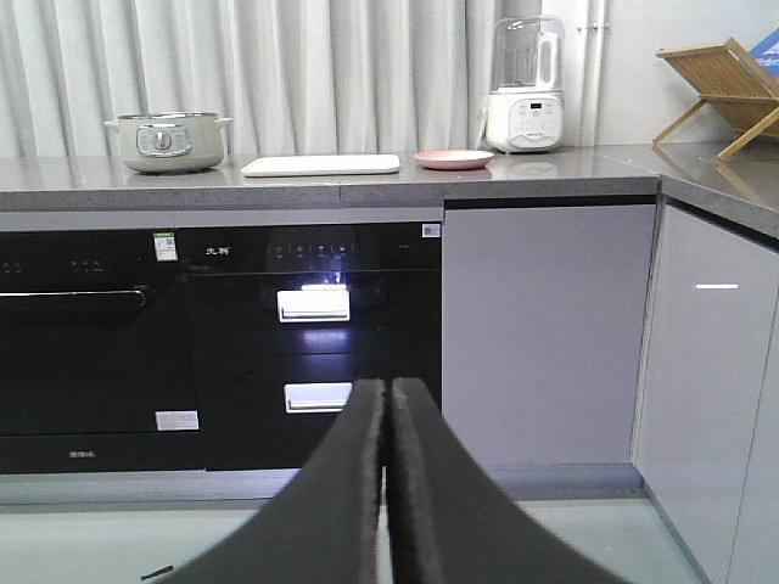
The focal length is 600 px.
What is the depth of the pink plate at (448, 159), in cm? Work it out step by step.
True span ≈ 17.1 cm
Endpoints: (416, 159), (488, 159)
Span in the image = 488 - 416 = 72 px
Distance from the camera = focal length × true span / span in the image = 600 × 17.1 / 72 = 142.5 cm
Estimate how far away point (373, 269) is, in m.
1.35
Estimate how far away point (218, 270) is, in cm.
135.1
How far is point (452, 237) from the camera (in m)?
1.33
